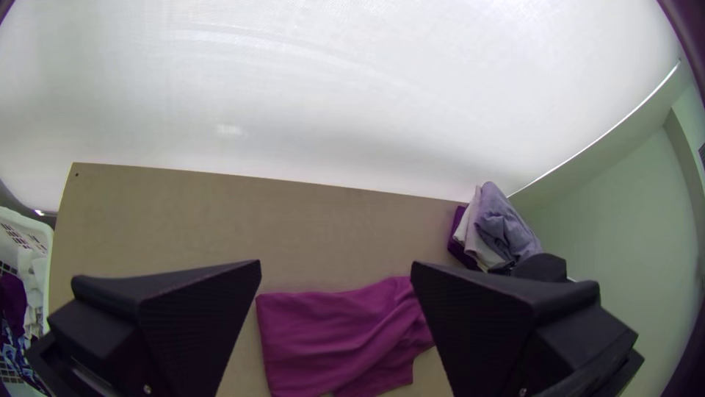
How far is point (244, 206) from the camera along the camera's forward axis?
0.416m

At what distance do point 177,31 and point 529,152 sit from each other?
37.22 inches

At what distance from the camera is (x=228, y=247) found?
375 mm

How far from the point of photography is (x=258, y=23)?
24.4 centimetres

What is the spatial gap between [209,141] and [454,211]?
2.103ft

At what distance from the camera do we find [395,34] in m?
0.286

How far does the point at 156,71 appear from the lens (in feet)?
0.840

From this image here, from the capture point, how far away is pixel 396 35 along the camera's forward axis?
28.8 centimetres

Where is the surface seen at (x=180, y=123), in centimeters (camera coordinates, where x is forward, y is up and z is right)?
(35.9, 13.5, -26.3)

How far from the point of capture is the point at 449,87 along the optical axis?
388 millimetres

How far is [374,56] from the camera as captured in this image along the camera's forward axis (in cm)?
31.9

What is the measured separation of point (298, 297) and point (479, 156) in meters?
0.595

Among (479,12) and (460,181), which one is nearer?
(479,12)

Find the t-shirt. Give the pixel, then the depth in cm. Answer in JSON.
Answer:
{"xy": [322, 334], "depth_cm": 34.3}

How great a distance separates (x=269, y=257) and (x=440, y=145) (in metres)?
0.443

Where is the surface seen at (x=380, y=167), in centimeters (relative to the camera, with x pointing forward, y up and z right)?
(57.7, 8.2, 10.5)

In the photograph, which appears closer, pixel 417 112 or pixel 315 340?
pixel 315 340

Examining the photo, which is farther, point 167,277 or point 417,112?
point 417,112
